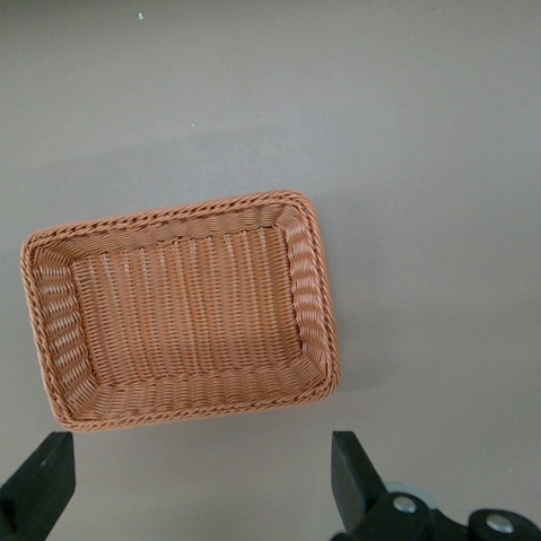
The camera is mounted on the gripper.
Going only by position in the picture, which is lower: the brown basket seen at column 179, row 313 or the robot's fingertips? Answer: the robot's fingertips
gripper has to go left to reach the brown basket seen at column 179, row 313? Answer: yes
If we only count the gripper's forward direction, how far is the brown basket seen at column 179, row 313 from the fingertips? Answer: 39.7 centimeters
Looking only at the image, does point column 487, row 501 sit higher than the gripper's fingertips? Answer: no
